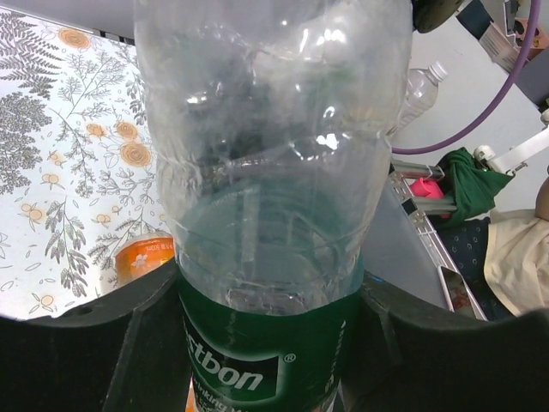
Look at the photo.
What's the distance from my viewpoint to the spot at pixel x=410, y=304? 8.0 centimetres
Estimate how far from the lens the bottle at pixel x=270, y=197 is. 7.0 centimetres
Can you tell me whether the spot at pixel x=326, y=84 or the spot at pixel x=163, y=363 is closer to the camera? the spot at pixel x=326, y=84
How far is the spot at pixel x=45, y=13 from me, looking through this camera? 50.1 centimetres
Which of the spot at pixel x=430, y=297 or the spot at pixel x=445, y=312 is the shorter distance from the camera? the spot at pixel x=445, y=312
distance camera the spot at pixel x=427, y=72 66.5 centimetres
